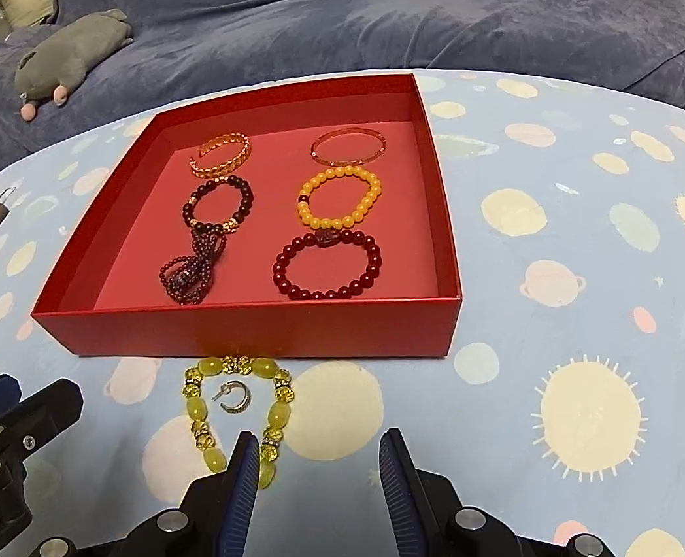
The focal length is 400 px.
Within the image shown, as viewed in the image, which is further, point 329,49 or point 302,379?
point 329,49

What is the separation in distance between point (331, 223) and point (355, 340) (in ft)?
0.323

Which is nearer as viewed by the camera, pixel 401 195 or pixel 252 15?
pixel 401 195

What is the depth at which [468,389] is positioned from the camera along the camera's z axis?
0.627 ft

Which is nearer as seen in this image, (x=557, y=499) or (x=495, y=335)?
(x=557, y=499)

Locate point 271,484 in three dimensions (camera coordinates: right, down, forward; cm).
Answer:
(-3.3, 9.6, 17.1)

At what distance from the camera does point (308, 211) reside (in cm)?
27.4

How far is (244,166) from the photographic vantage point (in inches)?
13.12

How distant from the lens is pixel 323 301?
169 millimetres

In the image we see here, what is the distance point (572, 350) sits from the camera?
195mm

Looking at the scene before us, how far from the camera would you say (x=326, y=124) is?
35.4cm

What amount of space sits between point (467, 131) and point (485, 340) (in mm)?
208

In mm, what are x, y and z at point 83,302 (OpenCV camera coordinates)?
(-180, 10, 242)

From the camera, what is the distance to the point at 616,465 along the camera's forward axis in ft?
0.499

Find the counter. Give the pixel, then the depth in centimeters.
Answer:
(610, 271), 22.3 centimeters

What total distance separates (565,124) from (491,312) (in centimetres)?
25.1

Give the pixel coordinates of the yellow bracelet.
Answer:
(279, 414)

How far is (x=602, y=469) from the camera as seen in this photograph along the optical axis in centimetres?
15.3

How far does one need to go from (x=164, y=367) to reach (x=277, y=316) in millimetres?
92
